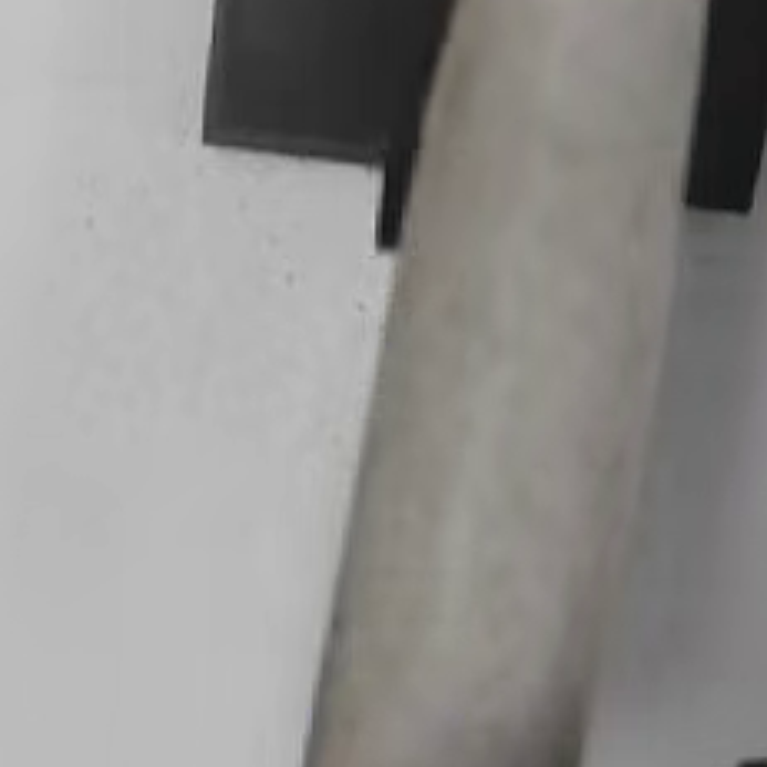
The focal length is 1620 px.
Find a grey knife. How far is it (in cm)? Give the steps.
Location: (509, 596)
Opposite edges: (351, 521), (615, 570)
Size in pixels = sqrt((615 - 351)^2 + (570 - 521)^2) = 269 px
Actual size: about 1.6 cm
Distance from the camera = focal length * actual size / size in pixels = 1620 * 1.6 / 269 = 9.6 cm
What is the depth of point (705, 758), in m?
0.26
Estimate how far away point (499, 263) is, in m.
0.09
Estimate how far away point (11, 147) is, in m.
0.24
